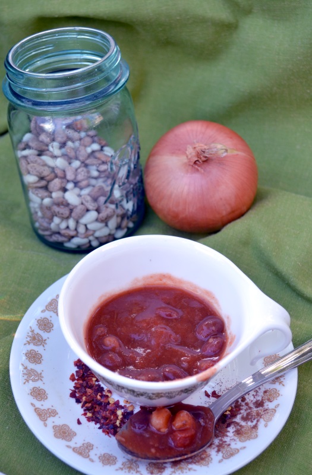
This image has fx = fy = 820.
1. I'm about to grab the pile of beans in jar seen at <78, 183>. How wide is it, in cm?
For the pile of beans in jar seen at <78, 183>, the width is 7.8 centimetres.
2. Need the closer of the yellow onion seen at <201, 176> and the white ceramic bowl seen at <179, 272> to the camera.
Of the yellow onion seen at <201, 176> and the white ceramic bowl seen at <179, 272>, nearest the camera position is the white ceramic bowl.
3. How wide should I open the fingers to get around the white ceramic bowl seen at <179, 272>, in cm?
From the image, the width of the white ceramic bowl seen at <179, 272> is estimated at 11.5 centimetres.
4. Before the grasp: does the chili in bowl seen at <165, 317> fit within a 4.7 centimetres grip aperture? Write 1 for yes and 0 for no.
0
